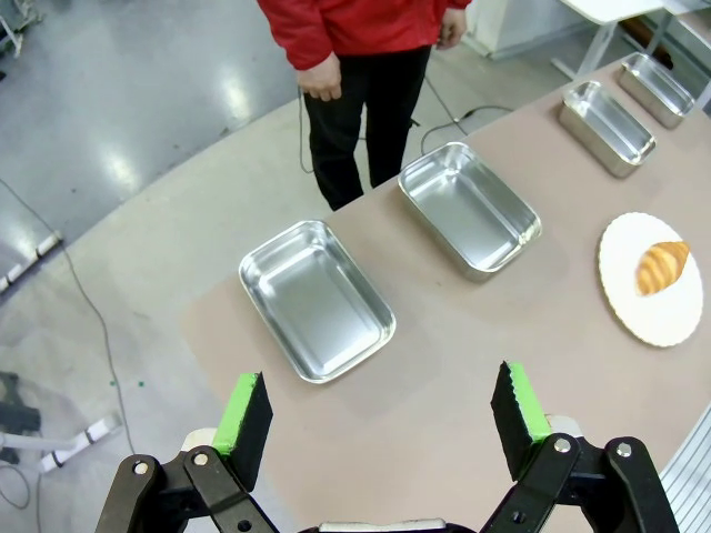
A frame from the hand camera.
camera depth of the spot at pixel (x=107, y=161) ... 178 cm
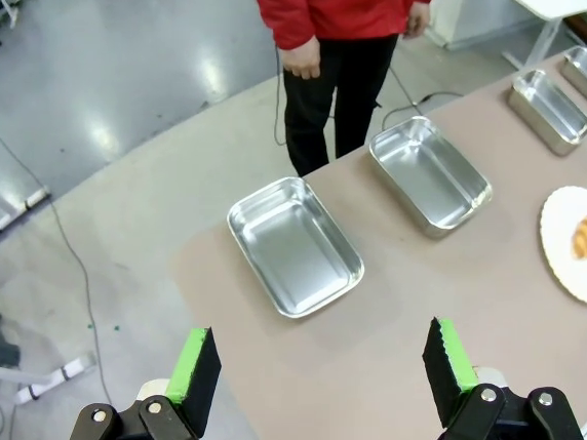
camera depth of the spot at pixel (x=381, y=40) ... 92 cm
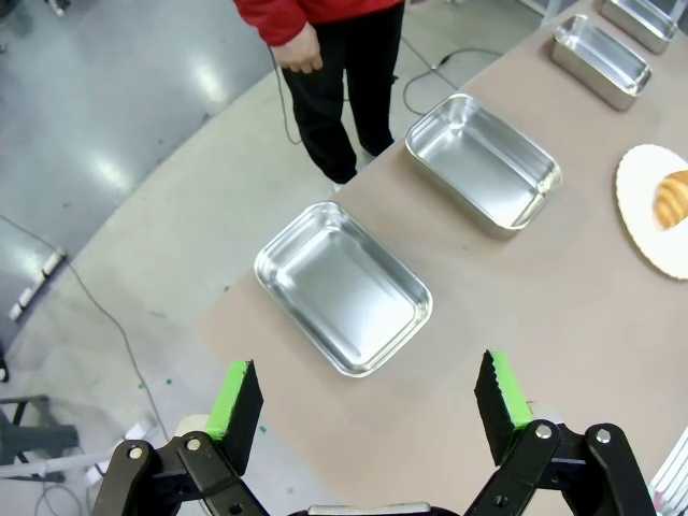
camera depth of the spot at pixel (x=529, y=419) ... 10 cm
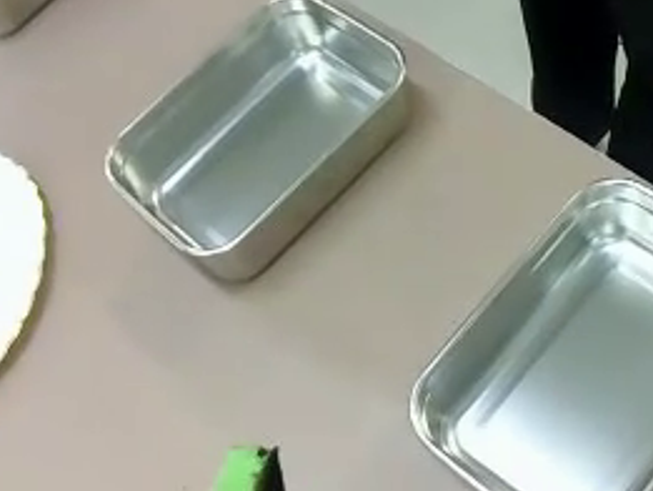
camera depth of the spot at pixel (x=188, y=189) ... 62 cm
